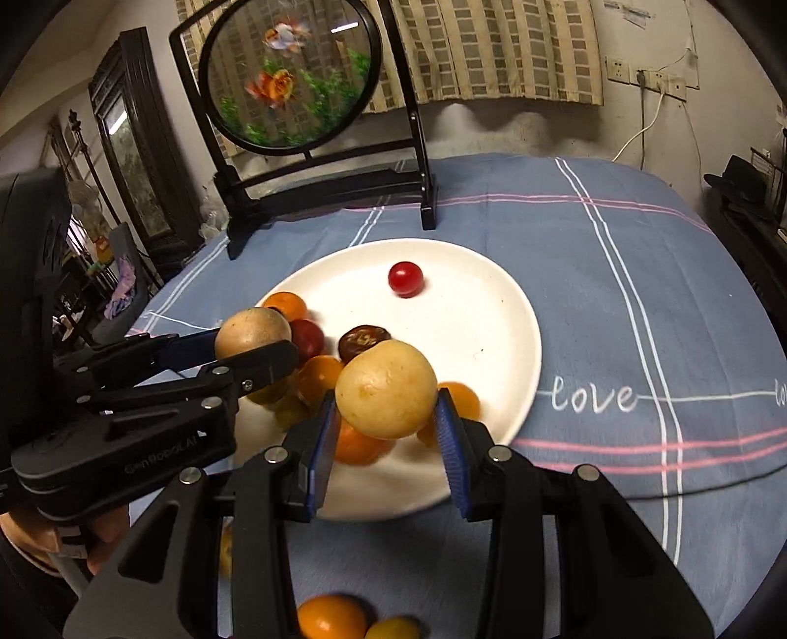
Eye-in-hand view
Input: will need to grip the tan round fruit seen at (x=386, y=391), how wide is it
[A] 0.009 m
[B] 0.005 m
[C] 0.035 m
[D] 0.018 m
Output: [C] 0.035 m
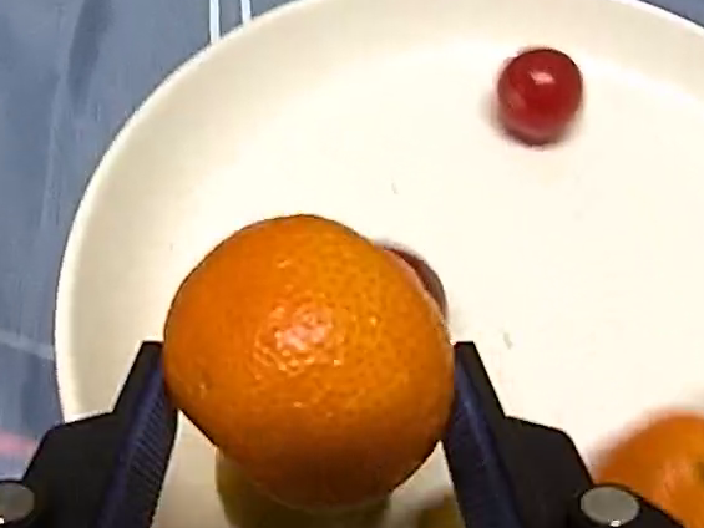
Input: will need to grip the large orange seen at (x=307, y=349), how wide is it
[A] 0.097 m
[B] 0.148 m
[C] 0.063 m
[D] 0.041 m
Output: [D] 0.041 m
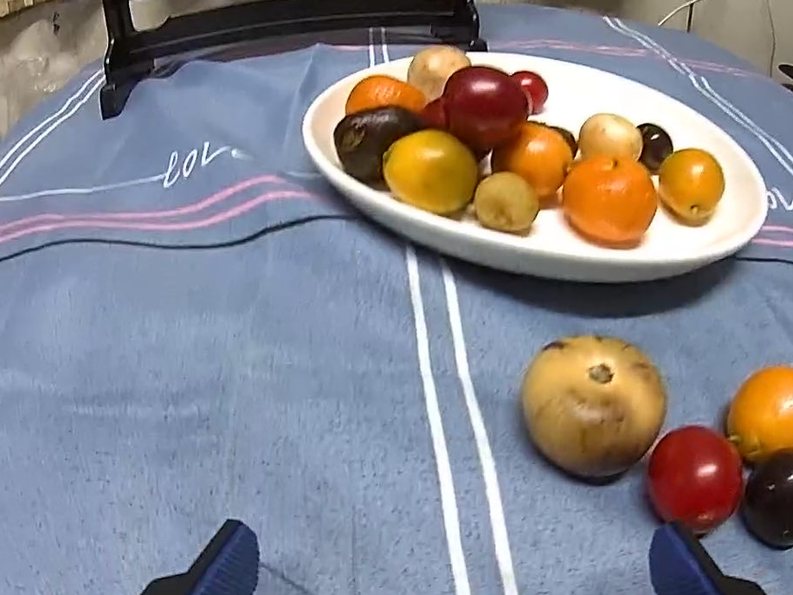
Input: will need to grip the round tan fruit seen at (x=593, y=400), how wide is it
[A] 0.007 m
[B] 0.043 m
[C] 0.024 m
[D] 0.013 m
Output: [B] 0.043 m
